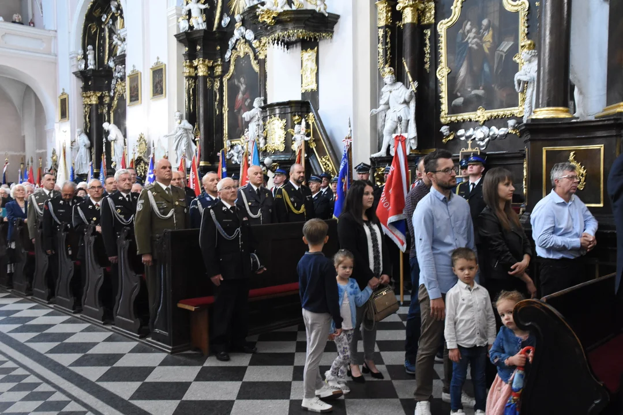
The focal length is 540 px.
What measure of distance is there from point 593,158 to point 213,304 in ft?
13.2

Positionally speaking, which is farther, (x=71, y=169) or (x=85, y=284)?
(x=71, y=169)

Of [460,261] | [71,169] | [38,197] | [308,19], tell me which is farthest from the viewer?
[71,169]

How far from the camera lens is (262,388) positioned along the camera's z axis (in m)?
4.05

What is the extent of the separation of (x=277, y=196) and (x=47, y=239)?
3195 millimetres

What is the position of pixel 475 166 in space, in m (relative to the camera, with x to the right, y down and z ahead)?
(1.81, -0.45, 5.99)

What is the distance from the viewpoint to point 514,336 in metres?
2.92

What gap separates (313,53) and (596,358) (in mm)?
8465

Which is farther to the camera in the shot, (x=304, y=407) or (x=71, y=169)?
(x=71, y=169)

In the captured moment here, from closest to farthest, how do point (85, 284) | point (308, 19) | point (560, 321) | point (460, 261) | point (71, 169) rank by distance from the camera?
point (560, 321), point (460, 261), point (85, 284), point (308, 19), point (71, 169)

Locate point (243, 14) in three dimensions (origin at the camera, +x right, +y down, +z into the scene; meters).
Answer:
(-1.38, -3.90, 10.93)

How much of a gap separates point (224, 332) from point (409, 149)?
5.16 metres

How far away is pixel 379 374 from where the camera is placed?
4.17m

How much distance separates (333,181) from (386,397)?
237 inches

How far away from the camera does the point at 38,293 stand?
764cm

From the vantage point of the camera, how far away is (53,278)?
24.6 ft

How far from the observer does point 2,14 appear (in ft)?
68.2

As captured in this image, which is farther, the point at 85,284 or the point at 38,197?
the point at 38,197

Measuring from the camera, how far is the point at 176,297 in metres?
5.03

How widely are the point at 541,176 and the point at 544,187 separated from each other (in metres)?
0.12

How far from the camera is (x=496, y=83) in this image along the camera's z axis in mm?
8336

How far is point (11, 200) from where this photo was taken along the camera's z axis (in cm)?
923

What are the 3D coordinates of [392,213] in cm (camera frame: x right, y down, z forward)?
(84, 6, 558)
